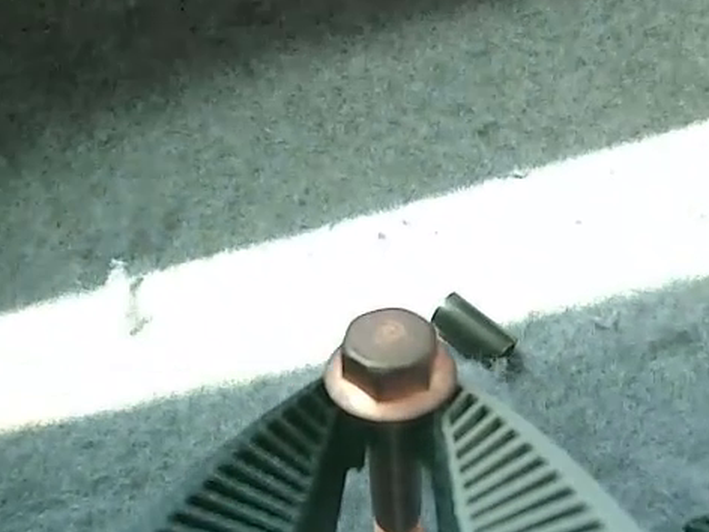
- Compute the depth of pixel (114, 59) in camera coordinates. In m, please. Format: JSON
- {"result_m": 0.39}
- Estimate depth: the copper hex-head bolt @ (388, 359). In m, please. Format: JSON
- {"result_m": 0.11}
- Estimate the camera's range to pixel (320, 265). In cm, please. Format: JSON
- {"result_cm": 32}
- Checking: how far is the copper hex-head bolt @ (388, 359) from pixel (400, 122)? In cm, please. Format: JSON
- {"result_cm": 25}
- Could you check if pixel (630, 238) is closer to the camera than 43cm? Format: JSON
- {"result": true}
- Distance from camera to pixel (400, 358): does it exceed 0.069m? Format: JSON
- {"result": true}
